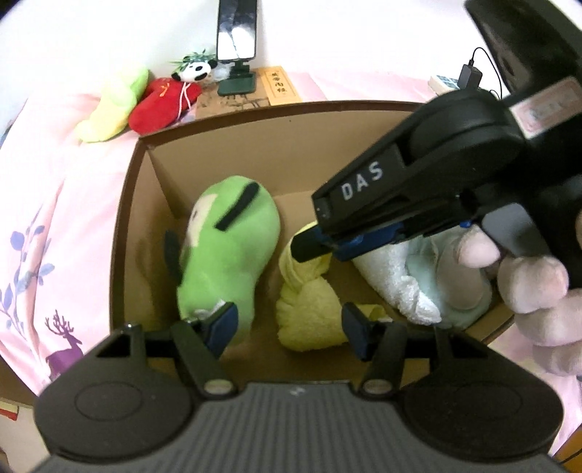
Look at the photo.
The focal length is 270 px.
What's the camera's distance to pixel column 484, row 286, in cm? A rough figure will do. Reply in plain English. Pixel column 484, row 286 has a depth from the camera of 18 centimetres.
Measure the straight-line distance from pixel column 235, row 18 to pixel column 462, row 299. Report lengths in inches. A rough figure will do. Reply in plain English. Straight-line distance, pixel column 235, row 18 to pixel column 462, row 299: 21 inches.
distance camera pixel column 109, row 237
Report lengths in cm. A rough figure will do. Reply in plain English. From the lens, pixel column 109, row 237 is about 26 centimetres away.
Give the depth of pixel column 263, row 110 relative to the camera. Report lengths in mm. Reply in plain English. From where the picture was taken, pixel column 263, row 110 is about 208 millimetres away.
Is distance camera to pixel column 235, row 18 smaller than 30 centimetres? no
